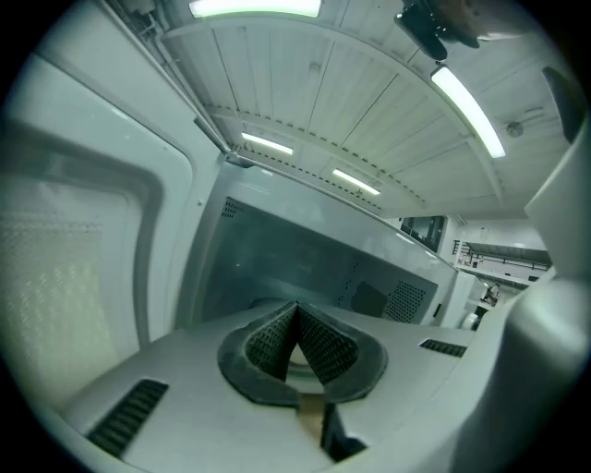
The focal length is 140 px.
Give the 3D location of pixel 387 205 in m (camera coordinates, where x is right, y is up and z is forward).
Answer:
(2.762, 0.868, 3.737)

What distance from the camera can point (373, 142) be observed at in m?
1.949

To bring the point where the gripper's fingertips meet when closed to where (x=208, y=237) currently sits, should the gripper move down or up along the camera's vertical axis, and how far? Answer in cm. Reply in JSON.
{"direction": "up", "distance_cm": 5.0}

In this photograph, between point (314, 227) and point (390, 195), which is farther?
point (390, 195)

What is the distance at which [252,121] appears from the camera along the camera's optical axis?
7.462 feet

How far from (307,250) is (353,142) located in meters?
2.686

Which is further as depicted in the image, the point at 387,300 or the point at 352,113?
the point at 352,113

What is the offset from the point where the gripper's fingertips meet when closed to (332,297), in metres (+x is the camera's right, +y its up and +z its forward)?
(0.103, -0.135, 0.282)

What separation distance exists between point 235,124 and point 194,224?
375.9 centimetres

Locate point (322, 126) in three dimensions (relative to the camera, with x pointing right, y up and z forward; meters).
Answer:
(0.473, 1.899, 2.071)

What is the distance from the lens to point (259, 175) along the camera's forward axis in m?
0.105

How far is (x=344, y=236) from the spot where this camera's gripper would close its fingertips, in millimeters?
62

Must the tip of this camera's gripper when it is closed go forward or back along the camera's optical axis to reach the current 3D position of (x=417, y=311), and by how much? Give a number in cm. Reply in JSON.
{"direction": "forward", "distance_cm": 4.2}

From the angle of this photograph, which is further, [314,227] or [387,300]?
[387,300]

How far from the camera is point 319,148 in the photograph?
2465 millimetres

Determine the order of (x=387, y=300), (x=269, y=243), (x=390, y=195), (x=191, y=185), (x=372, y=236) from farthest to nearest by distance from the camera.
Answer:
(x=390, y=195) > (x=269, y=243) > (x=387, y=300) > (x=372, y=236) > (x=191, y=185)

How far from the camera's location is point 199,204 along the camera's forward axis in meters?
0.083

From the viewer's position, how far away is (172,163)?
0.164ft

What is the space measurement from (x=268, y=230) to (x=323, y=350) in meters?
0.312

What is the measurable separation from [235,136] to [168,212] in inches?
168.20

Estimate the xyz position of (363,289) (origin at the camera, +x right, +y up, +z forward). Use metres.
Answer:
(0.157, -0.129, 0.294)

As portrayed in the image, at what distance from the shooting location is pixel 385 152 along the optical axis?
204.2 cm

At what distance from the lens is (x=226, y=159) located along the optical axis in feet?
0.306

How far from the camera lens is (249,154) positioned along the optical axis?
3.869 meters

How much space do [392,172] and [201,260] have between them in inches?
134.46

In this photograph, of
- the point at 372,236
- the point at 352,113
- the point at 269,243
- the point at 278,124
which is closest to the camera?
the point at 372,236

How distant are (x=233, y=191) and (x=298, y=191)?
53mm
